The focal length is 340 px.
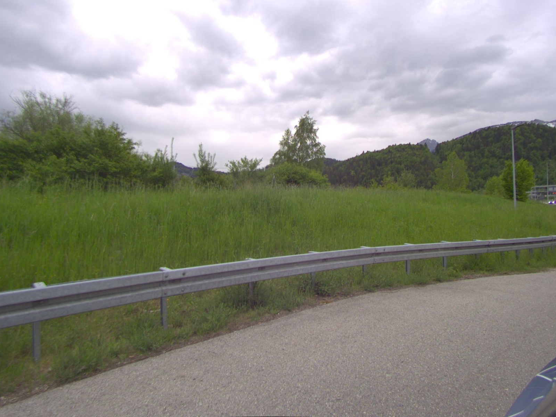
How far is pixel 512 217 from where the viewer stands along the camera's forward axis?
16.8 meters

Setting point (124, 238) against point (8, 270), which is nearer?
point (8, 270)

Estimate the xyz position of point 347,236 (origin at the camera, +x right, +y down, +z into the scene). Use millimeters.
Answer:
(1921, 743, 9598)

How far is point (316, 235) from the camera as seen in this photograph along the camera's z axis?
363 inches

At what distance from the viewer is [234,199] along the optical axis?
1080 centimetres

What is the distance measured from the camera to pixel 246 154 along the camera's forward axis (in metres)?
19.0

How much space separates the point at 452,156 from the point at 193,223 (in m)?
61.6

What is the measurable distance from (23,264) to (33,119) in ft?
31.5

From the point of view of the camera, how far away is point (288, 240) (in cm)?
899

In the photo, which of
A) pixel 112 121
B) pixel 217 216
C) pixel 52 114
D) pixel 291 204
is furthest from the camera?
pixel 52 114

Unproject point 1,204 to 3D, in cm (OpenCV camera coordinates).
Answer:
(-515, -8, 632)

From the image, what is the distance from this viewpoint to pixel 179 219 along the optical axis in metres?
7.97

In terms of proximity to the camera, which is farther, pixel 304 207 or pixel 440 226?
pixel 440 226

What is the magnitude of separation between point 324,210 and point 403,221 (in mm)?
3220

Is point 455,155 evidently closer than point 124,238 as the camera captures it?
No

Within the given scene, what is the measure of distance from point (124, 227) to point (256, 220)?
3370 mm

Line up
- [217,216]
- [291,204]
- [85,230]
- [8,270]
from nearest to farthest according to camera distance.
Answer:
[8,270]
[85,230]
[217,216]
[291,204]

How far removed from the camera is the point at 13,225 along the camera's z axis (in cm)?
592

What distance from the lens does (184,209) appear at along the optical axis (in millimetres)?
8562

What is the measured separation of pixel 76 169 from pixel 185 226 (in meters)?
6.66

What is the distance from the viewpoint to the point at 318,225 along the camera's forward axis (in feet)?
32.2

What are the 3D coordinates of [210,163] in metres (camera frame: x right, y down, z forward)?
(-3.30, -2.09, 16.63)

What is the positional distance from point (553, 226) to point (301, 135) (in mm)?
30694
